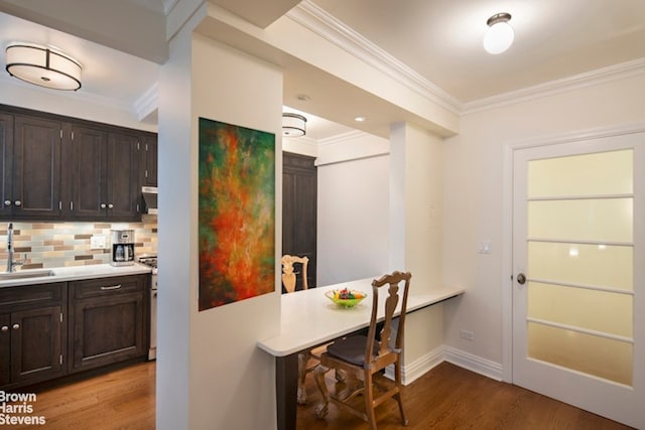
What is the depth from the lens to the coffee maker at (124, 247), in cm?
340.0
